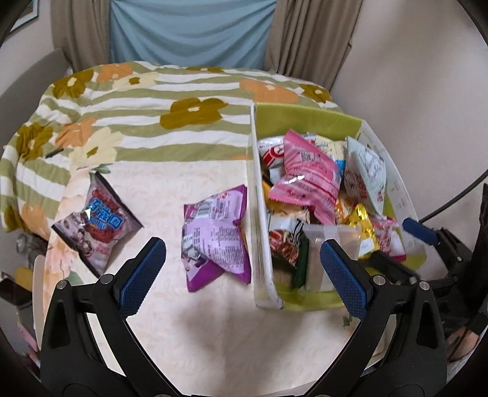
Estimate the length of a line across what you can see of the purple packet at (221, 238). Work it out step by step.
Physical span: about 7.6 cm
Endpoints: (181, 240), (244, 237)
Span in pixels = sqrt((244 - 181)^2 + (240 - 237)^2) = 63 px
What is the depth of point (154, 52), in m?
1.042
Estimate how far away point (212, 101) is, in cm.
75.7
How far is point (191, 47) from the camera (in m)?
1.074
